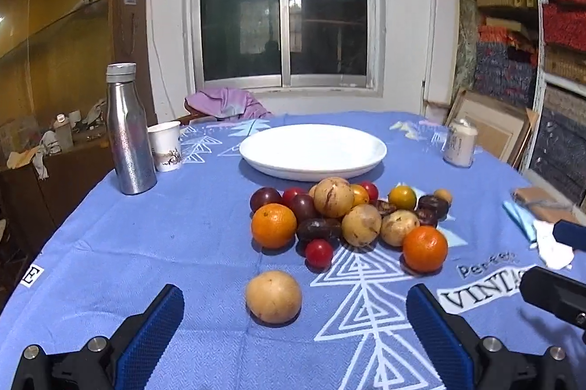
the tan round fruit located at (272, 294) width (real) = 44 millimeters
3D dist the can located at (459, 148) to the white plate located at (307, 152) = 309 millimeters
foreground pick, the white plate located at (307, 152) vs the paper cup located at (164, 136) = The paper cup
